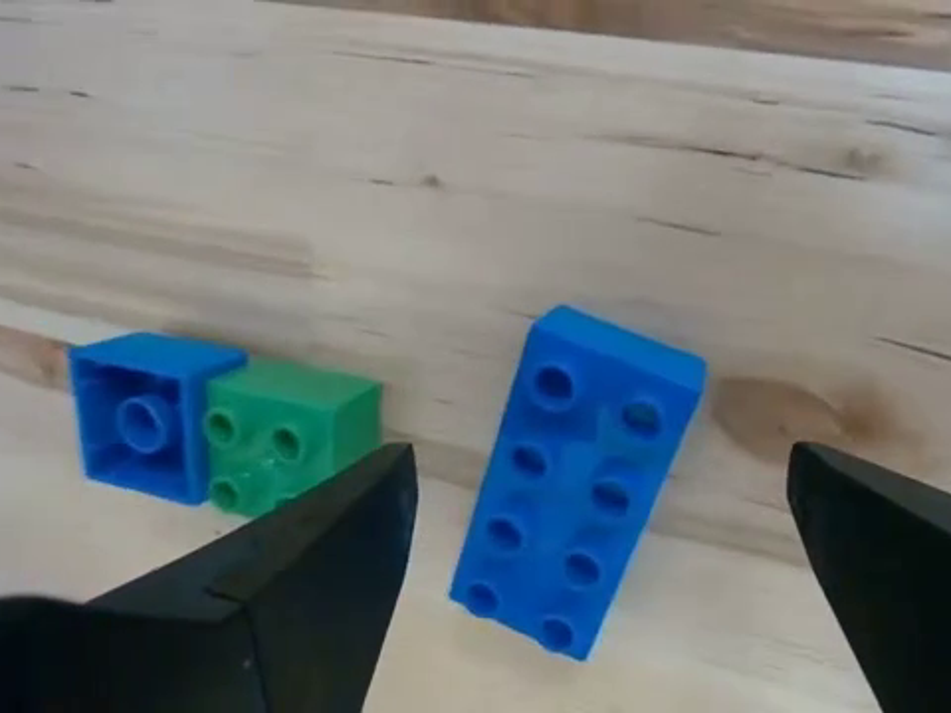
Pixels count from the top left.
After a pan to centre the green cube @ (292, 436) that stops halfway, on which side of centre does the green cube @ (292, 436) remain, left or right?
Left

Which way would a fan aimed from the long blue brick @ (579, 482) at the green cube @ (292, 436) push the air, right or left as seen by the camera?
Left

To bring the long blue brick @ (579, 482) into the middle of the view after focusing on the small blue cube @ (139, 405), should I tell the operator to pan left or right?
Right

